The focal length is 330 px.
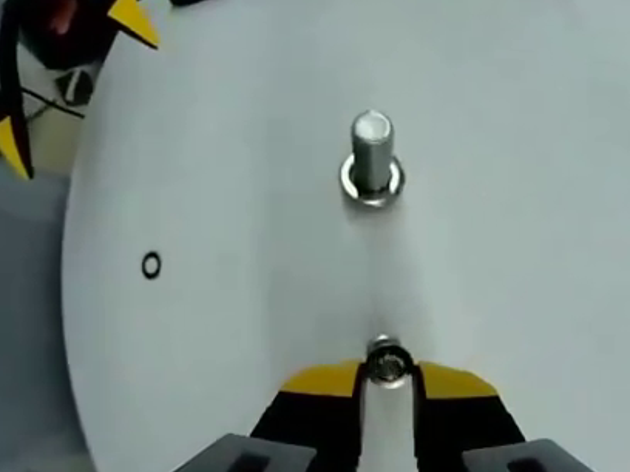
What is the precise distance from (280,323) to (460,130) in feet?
0.552

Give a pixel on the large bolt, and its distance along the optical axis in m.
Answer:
[371, 162], 0.147 m

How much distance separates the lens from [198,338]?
0.188 meters

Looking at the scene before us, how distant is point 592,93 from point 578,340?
8.27 inches

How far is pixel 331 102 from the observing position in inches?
8.53

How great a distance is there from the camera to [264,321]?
0.184m

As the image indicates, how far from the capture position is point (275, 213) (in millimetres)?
201

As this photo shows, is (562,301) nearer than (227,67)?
Yes

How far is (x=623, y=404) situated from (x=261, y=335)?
0.246 meters

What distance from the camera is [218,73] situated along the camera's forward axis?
24.4cm

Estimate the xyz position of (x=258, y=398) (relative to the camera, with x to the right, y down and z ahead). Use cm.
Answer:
(-3.6, 9.4, 17.3)

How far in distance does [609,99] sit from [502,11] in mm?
134

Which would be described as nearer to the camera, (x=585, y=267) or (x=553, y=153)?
(x=585, y=267)

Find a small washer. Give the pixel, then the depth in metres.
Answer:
(389, 363), 0.125 metres

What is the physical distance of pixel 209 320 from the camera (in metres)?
0.190

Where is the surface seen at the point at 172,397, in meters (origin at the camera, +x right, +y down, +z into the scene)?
(-0.097, 0.103, 0.181)

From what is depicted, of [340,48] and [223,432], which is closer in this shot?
[223,432]

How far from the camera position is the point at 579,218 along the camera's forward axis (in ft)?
0.541

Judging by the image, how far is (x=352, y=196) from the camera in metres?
0.180
